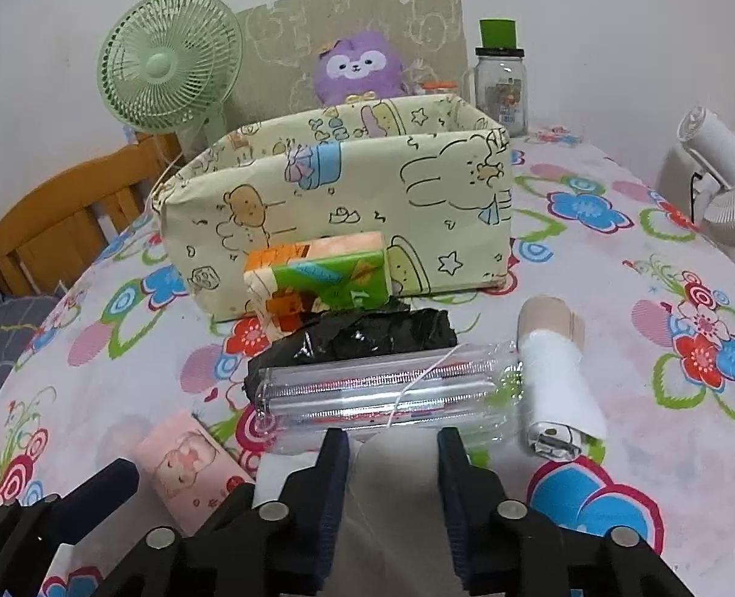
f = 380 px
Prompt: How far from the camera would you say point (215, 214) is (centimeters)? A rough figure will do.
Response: roughly 19 centimeters

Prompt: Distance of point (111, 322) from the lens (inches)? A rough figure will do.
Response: roughly 11 inches

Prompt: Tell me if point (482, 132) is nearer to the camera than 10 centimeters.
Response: no

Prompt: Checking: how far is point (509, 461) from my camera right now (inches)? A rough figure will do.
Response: roughly 5 inches

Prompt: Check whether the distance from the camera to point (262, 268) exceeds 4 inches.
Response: yes

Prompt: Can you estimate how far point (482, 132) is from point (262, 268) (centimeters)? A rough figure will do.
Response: roughly 13 centimeters

